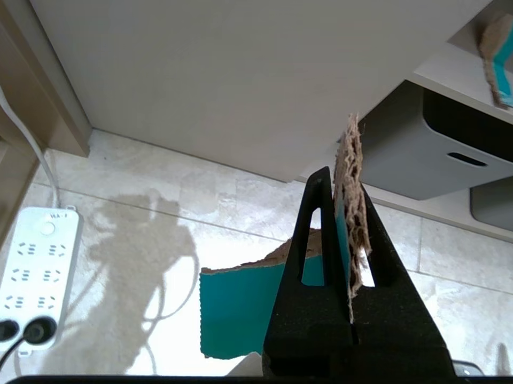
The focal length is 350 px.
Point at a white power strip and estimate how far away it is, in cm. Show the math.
Position in the image: (43, 254)
Edges: (19, 354), (54, 208)
Span in pixels = sqrt((54 - 19)^2 + (354 - 208)^2) = 150 px
Real span: about 24.0 cm
Depth = focal length * real span / span in pixels = 350 * 24.0 / 150 = 56.0 cm
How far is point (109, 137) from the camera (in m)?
0.701
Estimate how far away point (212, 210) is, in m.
0.734
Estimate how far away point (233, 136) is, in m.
0.607
